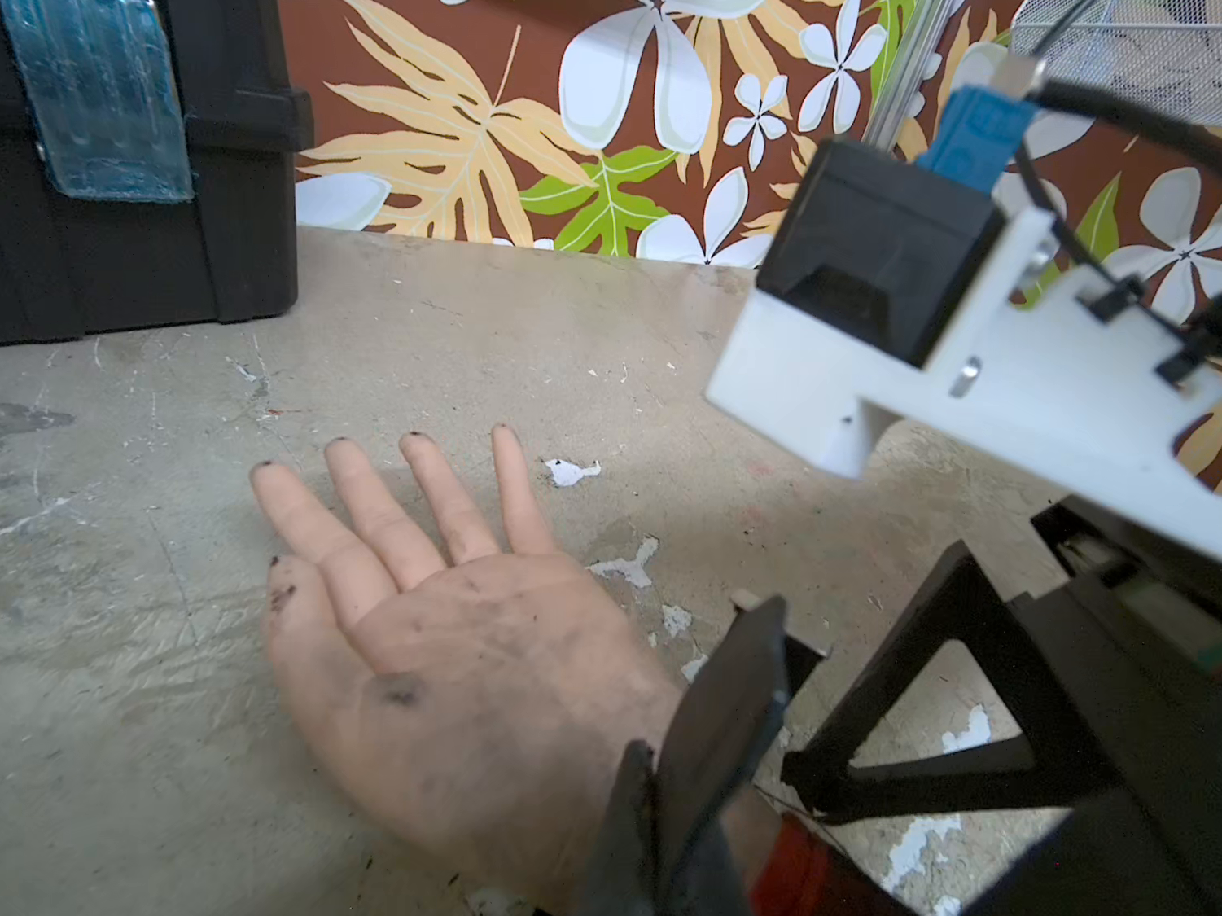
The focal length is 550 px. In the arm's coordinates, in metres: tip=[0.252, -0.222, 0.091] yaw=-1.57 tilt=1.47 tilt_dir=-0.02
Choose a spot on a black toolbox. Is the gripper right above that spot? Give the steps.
Black toolbox: pixel (15, 263)
Spot straight below the gripper: (665, 773)
Error right in the image ≈ -0.276 m
Error up in the image ≈ 0.185 m
Image right, in the arm's axes = (cos(yaw), sin(yaw)) = (cos(-1.57), sin(-1.57)) = (0.001, -1.000)
Image up, in the arm's axes = (-sin(yaw), cos(yaw)) = (1.000, 0.001)
Move = error right · image right + error up · image up = -0.276 · (0.001, -1.000) + 0.185 · (1.000, 0.001) = (0.185, 0.276) m
Goal = tip + move = (0.252, -0.222) + (0.185, 0.276) = (0.437, 0.054) m
Distance to move = √(0.185² + 0.276²) = 0.332 m
Lined up (within 0.02 m)? 0.332 ≥ 0.02, so no
